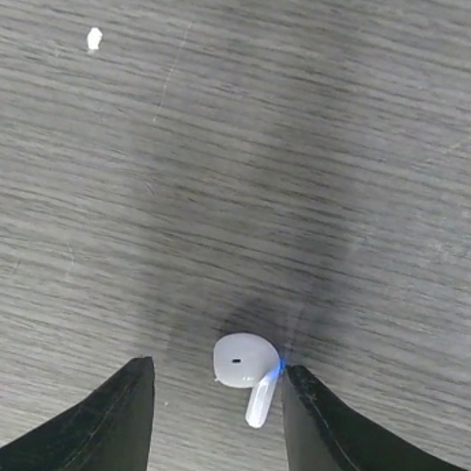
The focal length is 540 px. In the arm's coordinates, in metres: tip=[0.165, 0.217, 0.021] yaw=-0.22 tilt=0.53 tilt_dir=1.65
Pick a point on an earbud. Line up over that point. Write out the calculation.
Earbud: at (245, 358)
Where the gripper would land: (215, 378)
Error right in the picture ≈ 0.008 m
Error up in the picture ≈ 0.008 m
Picture right, in the arm's axes = (cos(yaw), sin(yaw)) = (cos(-0.22), sin(-0.22)) = (0.976, -0.218)
Picture up, in the arm's axes = (-sin(yaw), cos(yaw)) = (0.218, 0.976)
Move = error right × picture right + error up × picture up = 0.008 × (0.976, -0.218) + 0.008 × (0.218, 0.976) = (0.010, 0.006) m
Target = tip + move = (0.165, 0.217) + (0.010, 0.006) = (0.175, 0.223) m
Distance to move = √(0.010² + 0.006²) = 0.012 m
Lined up before moving (within 0.02 m)? 0.012 < 0.02, so yes
